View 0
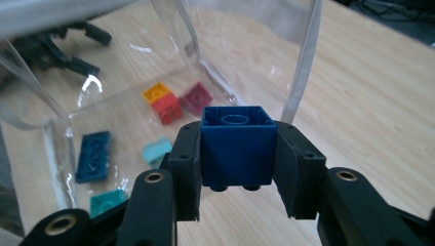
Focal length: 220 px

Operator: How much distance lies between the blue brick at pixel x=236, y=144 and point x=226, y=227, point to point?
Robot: 16.8 cm.
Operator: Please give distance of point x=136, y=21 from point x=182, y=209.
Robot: 45.7 cm.
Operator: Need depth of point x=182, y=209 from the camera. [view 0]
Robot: 7.2 cm.
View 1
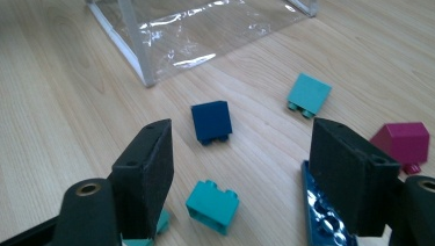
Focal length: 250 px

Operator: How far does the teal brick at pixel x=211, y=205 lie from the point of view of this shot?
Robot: 16.6 cm.
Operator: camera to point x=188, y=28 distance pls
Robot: 32.5 cm.
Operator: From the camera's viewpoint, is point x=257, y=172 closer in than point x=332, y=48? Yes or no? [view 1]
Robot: Yes.
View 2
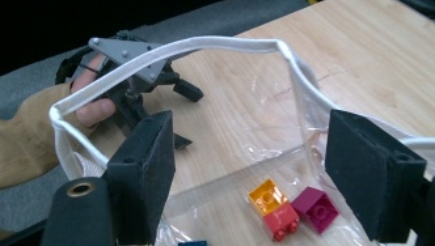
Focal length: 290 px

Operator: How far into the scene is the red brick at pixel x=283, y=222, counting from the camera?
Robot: 28.0 cm.
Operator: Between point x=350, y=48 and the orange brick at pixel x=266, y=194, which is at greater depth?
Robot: Point x=350, y=48.
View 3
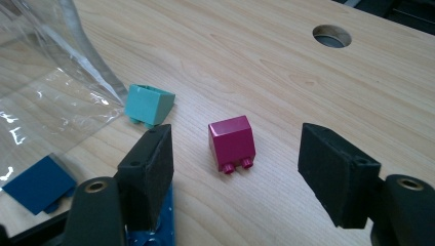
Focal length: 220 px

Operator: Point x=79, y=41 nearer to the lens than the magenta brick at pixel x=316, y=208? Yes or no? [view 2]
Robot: No.
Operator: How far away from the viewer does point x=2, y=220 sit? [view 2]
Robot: 106.1 cm.
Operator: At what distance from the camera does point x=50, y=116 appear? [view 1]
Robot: 24.6 cm.
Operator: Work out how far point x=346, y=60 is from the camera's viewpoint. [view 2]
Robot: 42.9 cm.
